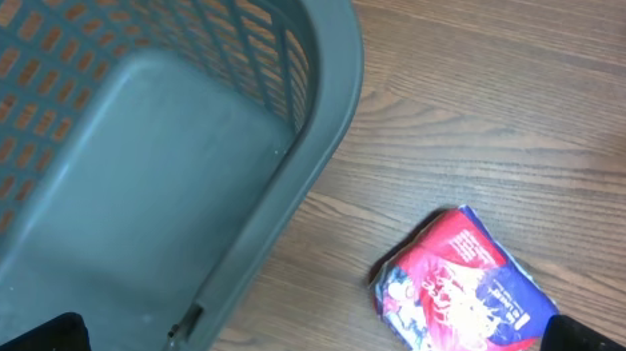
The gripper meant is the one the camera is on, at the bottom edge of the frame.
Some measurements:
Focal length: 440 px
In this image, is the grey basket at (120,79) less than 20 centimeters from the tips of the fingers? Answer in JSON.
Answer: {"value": false}
